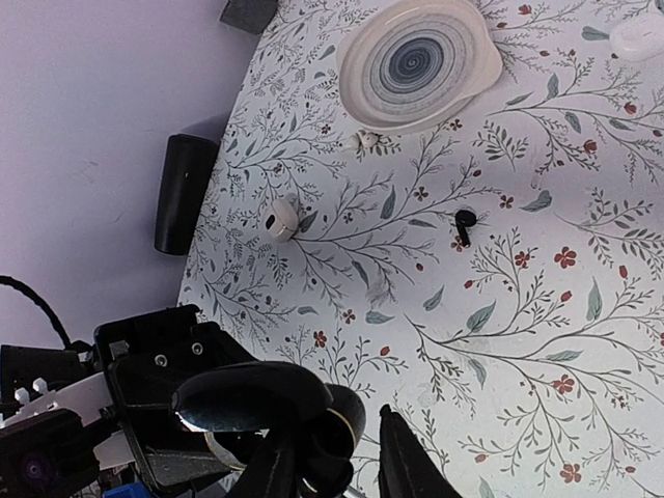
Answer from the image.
Ranking pixel (359,321) and pixel (233,176) by depth, the farther comes out as pixel (233,176).
Between pixel (546,92) and pixel (67,483), the greater distance from the camera belongs to pixel (546,92).
Between pixel (239,434) and pixel (433,68), the greater distance from the camera belongs to pixel (433,68).
From the viewpoint of this photo, pixel (362,328) is 34cm away.
Taking depth into account, pixel (362,328) and pixel (546,92) are 28cm apart.
Between pixel (67,483) and pixel (359,321), the distance is 29cm.
